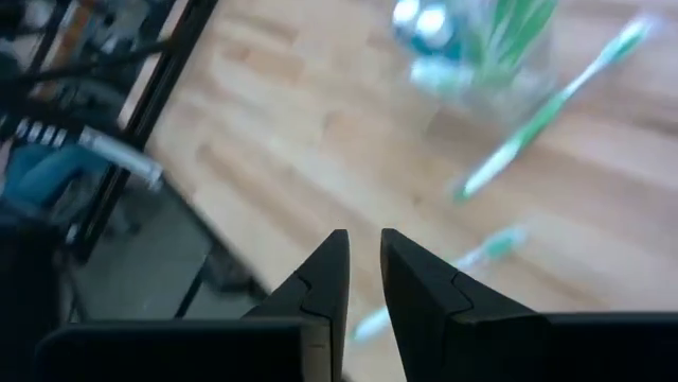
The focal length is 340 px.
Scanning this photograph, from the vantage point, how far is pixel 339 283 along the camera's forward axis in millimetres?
72

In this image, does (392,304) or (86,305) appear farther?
(86,305)

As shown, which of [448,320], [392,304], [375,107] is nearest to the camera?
[448,320]

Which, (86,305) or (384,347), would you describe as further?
(86,305)

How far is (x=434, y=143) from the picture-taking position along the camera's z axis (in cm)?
34.1

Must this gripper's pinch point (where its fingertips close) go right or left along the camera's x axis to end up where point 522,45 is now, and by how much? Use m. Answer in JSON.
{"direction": "right", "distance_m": 0.122}

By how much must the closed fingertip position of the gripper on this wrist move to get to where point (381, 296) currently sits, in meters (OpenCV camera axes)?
(0.033, 0.087, 0.226)

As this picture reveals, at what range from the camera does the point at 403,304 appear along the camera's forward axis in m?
0.090

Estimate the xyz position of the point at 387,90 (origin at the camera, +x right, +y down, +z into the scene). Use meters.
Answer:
(0.056, -0.109, 0.389)

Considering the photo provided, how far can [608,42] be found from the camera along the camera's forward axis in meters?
0.274

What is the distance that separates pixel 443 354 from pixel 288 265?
0.359 metres

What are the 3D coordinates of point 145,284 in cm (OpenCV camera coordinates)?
(-115.3, 58.4, 206.9)

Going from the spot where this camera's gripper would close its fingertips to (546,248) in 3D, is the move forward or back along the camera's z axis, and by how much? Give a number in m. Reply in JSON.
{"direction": "forward", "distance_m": 0.158}

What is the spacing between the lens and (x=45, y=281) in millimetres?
2714

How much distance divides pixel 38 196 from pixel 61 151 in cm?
25.1

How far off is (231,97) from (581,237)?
19.75 inches

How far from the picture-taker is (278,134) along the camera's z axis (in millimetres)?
475

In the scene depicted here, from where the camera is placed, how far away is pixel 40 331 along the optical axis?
7.712 feet

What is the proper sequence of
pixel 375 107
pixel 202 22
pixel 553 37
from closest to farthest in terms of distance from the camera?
pixel 553 37
pixel 375 107
pixel 202 22

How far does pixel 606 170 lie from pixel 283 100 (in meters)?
0.376

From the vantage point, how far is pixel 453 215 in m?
0.314

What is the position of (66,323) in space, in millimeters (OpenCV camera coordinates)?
(-1995, 996, 2522)

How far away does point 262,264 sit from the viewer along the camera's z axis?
1.424 feet

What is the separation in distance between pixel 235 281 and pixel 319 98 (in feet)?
0.814

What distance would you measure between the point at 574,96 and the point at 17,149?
215.9 cm

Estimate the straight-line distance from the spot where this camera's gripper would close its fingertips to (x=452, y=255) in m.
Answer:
0.221
